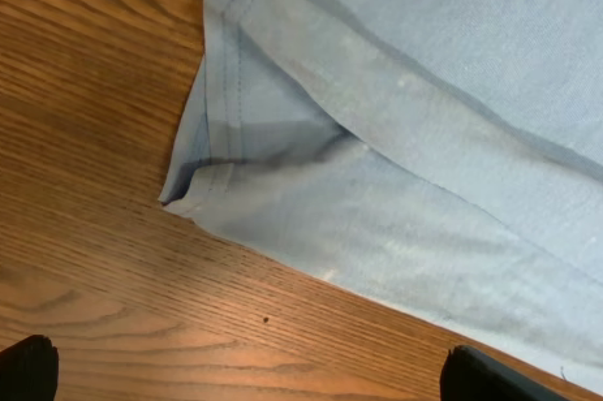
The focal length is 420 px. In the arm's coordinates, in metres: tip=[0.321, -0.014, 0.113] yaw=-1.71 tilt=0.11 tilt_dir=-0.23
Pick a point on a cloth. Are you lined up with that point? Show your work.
Cloth: pixel (421, 149)
Where the gripper would land: (248, 197)
Gap right in the picture ≈ 0.080 m
Gap up in the picture ≈ 0.026 m
Picture right, in the arm's axes = (cos(yaw), sin(yaw)) = (cos(-1.71), sin(-1.71)) = (-0.139, -0.990)
Picture up, in the arm's axes = (-sin(yaw), cos(yaw)) = (0.990, -0.139)
Move = gap right × picture right + gap up × picture up = 0.080 × (-0.139, -0.990) + 0.026 × (0.990, -0.139) = (0.015, -0.083) m
Target = tip + move = (0.321, -0.014) + (0.015, -0.083) = (0.336, -0.097) m
Length of the move = √(0.015² + (-0.083)²) = 0.084 m
Lined up (within 0.02 m)? 0.084 ≥ 0.02, so no
